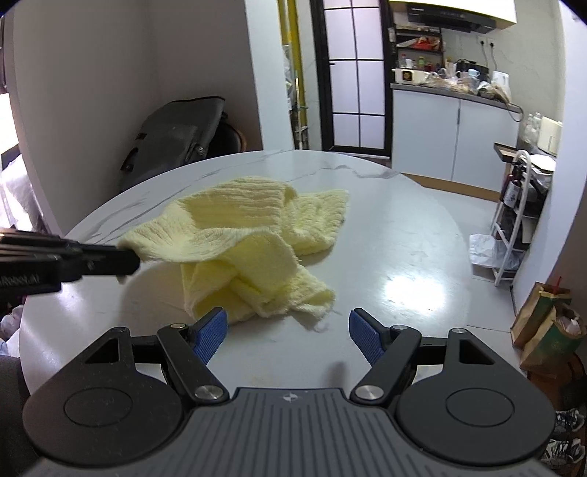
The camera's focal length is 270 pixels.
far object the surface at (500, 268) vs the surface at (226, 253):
the surface at (500, 268)
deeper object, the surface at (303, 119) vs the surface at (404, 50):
the surface at (303, 119)
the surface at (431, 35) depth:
56.4 in
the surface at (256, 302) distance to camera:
7.4 in
